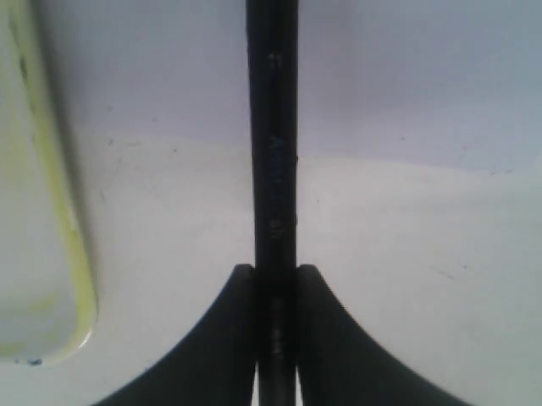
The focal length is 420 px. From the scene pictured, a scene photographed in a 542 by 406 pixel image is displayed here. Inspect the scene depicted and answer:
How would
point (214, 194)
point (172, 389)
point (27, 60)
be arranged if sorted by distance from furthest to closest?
point (214, 194)
point (27, 60)
point (172, 389)

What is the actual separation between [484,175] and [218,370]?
120 mm

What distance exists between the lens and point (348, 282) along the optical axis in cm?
16.7

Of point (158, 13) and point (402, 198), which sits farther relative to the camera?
point (402, 198)

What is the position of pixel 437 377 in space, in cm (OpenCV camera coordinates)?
(7.4, 8.6, 18.6)

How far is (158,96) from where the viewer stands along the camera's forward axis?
13.8 cm

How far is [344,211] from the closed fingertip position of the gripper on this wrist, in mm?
48

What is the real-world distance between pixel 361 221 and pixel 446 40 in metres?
0.067

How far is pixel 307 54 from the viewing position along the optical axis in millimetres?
132

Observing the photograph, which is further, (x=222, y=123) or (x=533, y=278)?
(x=533, y=278)

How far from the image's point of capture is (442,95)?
0.449 feet

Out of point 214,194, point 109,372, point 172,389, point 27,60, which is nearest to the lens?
point 172,389

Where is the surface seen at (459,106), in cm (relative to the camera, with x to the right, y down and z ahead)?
(6.2, -2.6, 13.8)

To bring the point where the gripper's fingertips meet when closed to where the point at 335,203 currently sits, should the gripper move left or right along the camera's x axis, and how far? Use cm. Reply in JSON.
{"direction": "right", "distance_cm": 2.3}

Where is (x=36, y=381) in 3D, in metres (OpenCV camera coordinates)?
(-0.104, 0.088, 0.188)

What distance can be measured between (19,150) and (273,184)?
0.316 ft

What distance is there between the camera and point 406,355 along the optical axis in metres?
0.181

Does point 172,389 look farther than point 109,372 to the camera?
No

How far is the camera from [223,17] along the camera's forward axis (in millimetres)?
128

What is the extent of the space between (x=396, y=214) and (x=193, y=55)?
91 mm

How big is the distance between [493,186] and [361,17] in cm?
7.6

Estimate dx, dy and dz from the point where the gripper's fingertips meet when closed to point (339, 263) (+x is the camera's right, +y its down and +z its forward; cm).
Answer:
(2.5, -0.1, 4.4)

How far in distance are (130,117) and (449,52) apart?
0.345ft

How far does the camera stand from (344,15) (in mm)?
128

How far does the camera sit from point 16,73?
0.130 m

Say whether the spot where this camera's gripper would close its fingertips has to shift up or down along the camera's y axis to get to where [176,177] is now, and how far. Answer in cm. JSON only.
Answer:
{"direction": "up", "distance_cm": 3.4}

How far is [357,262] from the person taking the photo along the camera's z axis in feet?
0.535
